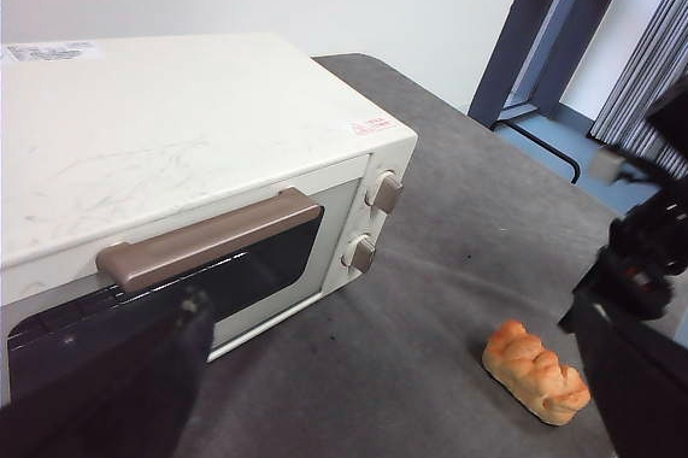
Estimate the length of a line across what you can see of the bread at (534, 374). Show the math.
Real span ≈ 5.9 cm
Edge pixels: (515, 397), (554, 352)
Span in the image = √((554 - 515)² + (397 - 352)²) = 60 px
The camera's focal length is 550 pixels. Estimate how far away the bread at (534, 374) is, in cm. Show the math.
Depth = focal length × real span / span in the image = 550 × 5.9 / 60 = 54.1 cm
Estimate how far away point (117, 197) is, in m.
0.295
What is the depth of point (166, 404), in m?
0.100
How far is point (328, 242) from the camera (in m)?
0.479
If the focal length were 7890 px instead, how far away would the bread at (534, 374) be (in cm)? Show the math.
Depth = focal length × real span / span in the image = 7890 × 5.9 / 60 = 775.9 cm
